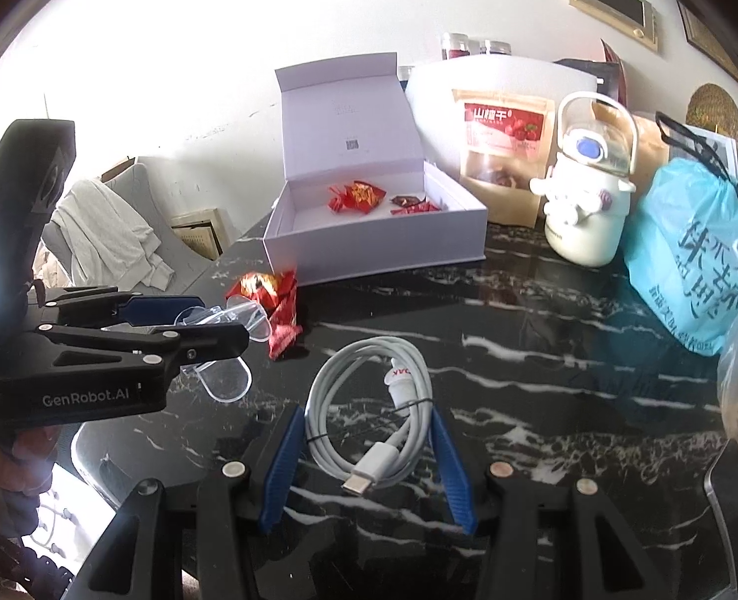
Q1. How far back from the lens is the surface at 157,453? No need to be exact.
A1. roughly 17cm

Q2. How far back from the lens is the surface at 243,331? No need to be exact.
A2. roughly 15cm

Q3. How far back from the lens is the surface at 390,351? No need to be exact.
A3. roughly 14cm

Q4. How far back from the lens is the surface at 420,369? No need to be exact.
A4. roughly 12cm

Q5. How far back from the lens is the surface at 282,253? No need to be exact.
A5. roughly 28cm

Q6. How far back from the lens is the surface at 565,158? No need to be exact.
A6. roughly 25cm

